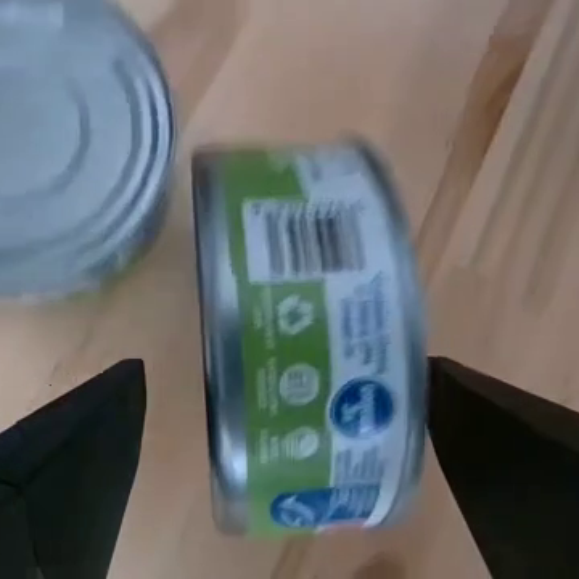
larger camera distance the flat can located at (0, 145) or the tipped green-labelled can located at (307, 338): The flat can
